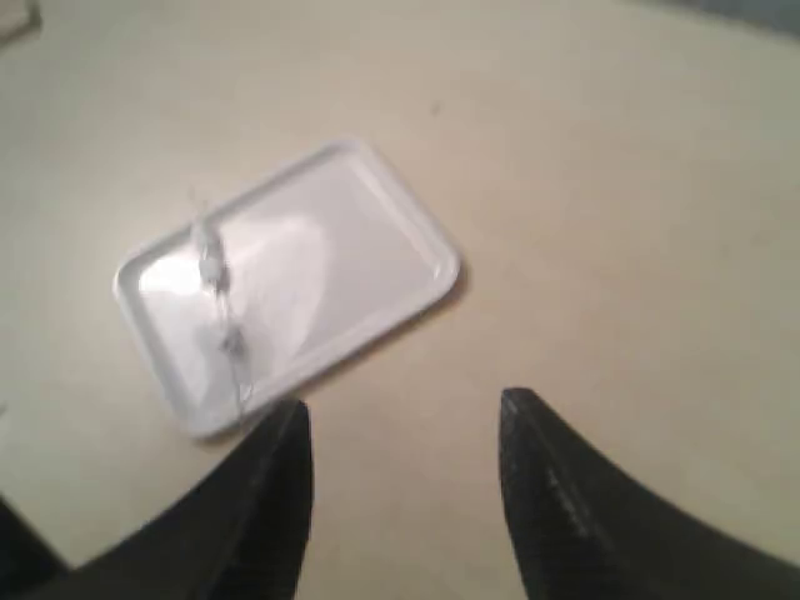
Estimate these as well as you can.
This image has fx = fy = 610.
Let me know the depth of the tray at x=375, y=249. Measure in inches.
20.0
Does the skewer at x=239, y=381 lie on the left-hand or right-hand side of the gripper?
left
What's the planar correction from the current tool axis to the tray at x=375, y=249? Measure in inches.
left by 0.6, down by 3.3
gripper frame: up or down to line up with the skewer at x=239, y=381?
down
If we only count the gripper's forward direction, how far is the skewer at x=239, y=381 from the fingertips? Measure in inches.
12.7
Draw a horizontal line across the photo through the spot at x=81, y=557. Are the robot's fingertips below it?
no
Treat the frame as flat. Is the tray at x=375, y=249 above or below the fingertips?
above
